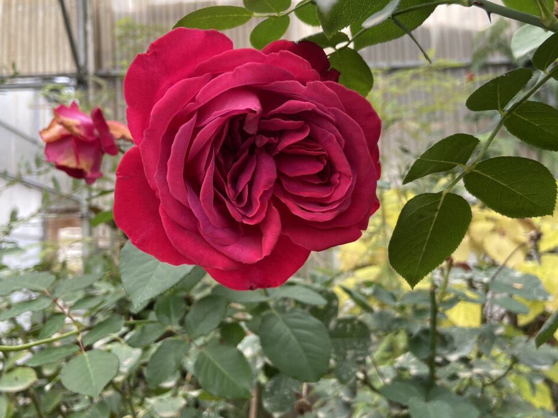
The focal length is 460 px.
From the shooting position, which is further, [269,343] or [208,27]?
[269,343]

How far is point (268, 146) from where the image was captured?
0.21m

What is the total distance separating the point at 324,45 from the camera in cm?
24

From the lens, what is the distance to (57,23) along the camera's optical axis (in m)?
2.26

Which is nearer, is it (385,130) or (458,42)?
(385,130)

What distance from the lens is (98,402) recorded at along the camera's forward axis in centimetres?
41

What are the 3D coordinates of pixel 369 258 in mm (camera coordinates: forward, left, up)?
(984, -195, -106)

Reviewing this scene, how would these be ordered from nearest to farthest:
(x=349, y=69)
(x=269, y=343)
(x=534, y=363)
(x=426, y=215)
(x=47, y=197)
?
(x=426, y=215)
(x=349, y=69)
(x=269, y=343)
(x=534, y=363)
(x=47, y=197)

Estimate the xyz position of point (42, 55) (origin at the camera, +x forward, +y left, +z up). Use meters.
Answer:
(2.27, 1.15, 0.75)

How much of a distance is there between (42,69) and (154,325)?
2.28 m

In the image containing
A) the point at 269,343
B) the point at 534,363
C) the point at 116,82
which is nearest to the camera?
the point at 269,343

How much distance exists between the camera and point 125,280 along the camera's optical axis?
0.89 ft

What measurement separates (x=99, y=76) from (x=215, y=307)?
2.22 metres

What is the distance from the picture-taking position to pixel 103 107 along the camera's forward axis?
1.19 metres

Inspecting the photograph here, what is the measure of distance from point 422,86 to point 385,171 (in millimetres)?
723

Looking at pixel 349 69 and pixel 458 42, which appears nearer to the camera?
pixel 349 69

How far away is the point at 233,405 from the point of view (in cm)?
57

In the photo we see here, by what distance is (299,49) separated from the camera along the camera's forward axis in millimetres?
213

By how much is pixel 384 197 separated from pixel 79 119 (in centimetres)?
61

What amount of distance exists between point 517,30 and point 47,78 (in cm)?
236

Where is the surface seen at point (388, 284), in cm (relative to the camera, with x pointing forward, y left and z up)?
(86, -20, -14)

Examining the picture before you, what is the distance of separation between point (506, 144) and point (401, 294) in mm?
1453

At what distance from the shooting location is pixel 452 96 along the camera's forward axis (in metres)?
1.48
